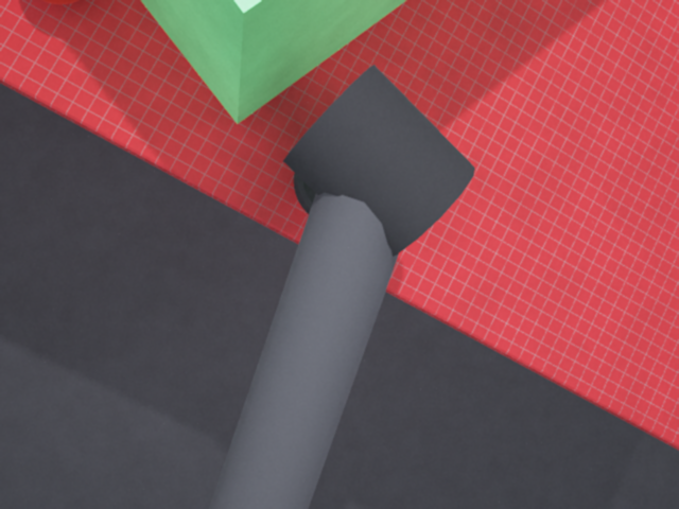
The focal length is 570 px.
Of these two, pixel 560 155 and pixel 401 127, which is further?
pixel 560 155

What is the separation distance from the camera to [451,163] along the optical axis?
239mm

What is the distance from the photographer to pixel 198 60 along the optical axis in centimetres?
45.1

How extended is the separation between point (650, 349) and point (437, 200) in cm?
44.5

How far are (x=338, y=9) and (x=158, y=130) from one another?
0.188 m

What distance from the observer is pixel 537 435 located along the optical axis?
1.499 m

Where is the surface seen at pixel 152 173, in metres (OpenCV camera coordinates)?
(-0.436, -0.189, 1.331)

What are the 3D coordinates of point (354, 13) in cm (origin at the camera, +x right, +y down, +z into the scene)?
(1.2, -18.4, 43.6)

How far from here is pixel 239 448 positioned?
257mm

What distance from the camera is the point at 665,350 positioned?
571 mm

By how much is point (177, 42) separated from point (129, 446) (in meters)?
1.093

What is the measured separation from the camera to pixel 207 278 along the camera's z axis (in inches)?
53.10

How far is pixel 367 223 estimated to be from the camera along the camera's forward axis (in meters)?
0.239

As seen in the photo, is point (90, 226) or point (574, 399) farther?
point (574, 399)

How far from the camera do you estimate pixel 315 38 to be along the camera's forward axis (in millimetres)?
422

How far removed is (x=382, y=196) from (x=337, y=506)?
1.326m

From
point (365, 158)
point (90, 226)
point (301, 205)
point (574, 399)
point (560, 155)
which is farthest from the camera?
point (574, 399)

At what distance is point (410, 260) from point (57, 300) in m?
1.039

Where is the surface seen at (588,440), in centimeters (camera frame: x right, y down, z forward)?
(66.5, 49.8, 152.7)

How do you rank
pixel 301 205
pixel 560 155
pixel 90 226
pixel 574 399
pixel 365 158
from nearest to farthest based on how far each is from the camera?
1. pixel 365 158
2. pixel 301 205
3. pixel 560 155
4. pixel 90 226
5. pixel 574 399

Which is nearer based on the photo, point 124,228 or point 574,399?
point 124,228

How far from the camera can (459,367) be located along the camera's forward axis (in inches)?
57.59

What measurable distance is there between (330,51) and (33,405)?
1.148 meters
